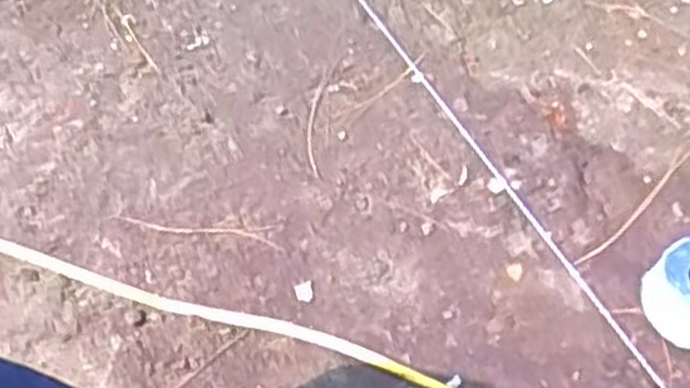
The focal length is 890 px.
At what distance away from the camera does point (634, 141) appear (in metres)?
0.850

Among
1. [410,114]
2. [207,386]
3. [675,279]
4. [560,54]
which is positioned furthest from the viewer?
[560,54]

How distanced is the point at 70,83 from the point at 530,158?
41.0 cm

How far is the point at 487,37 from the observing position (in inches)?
35.60

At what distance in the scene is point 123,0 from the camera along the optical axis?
828 millimetres

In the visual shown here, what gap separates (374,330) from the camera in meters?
0.702

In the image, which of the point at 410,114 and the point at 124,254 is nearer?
the point at 124,254

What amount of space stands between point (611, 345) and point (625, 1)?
0.408 metres

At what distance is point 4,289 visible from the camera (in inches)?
26.20

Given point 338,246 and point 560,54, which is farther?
point 560,54

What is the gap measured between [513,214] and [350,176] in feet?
0.471

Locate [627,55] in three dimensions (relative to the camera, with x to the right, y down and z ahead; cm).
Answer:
(28.4, -13.9, 91.0)

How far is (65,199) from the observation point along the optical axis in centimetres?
71.4

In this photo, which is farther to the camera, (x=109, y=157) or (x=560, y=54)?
(x=560, y=54)

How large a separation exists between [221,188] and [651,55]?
0.468 meters

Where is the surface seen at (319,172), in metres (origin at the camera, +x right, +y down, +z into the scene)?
(-0.022, -0.018, 0.769)

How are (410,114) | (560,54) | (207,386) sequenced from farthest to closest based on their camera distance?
(560,54)
(410,114)
(207,386)

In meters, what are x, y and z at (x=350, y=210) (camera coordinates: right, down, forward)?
(0.005, 0.014, 0.755)

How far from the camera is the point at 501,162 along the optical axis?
79.2 centimetres

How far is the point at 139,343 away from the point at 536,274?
0.331 m

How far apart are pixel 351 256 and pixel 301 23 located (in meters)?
0.255

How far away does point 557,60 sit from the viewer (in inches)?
35.27

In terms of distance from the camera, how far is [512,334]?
721 mm
